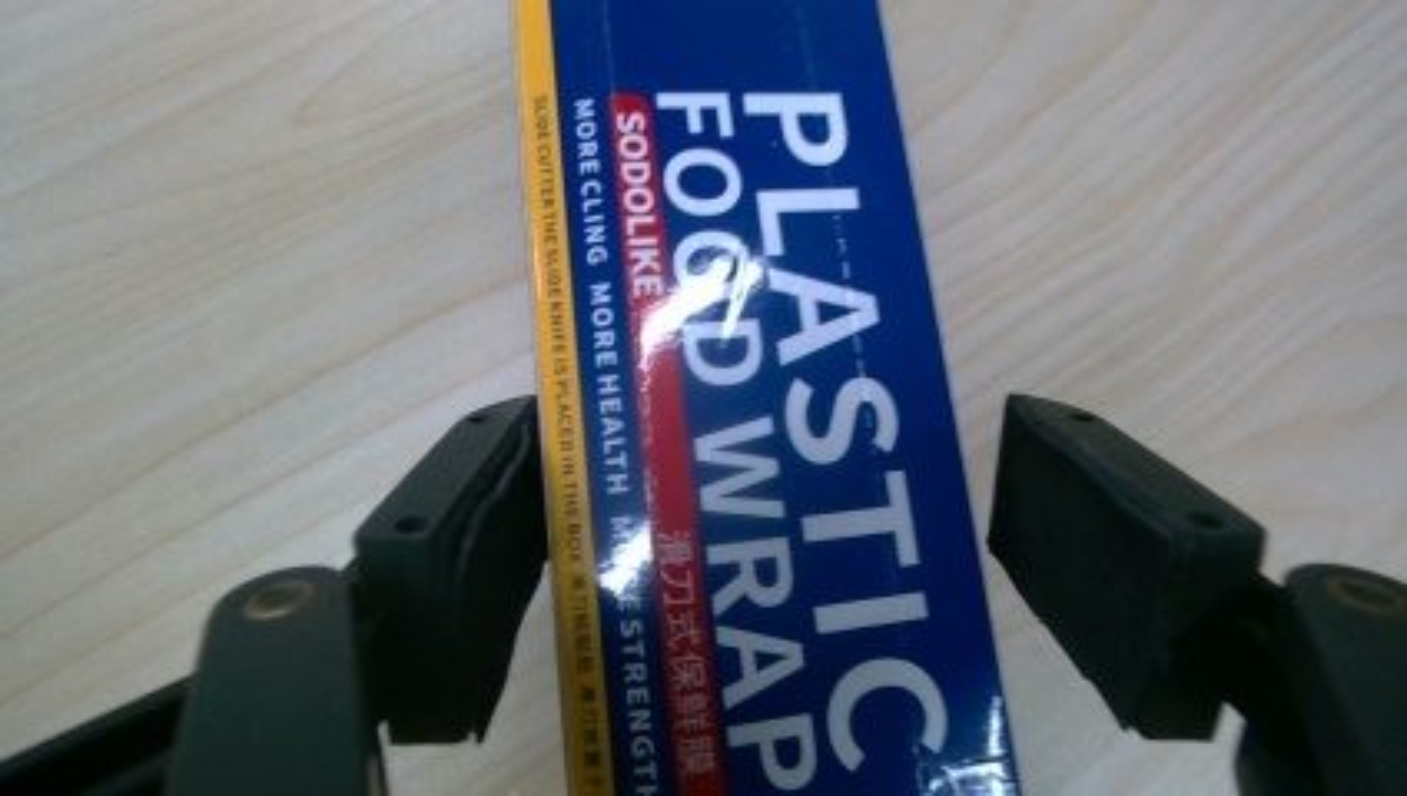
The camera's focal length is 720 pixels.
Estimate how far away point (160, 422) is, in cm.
12.6
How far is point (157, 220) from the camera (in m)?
0.133
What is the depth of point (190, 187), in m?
0.134
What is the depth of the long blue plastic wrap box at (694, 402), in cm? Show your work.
True size ~ 4.8 cm
Edges: (541, 413), (948, 385)
Apparent size = sqrt((948 - 541)**2 + (413 - 385)**2) = 408 px
Depth = focal length * true size / apparent size = 720 * 4.8 / 408 = 8.5 cm
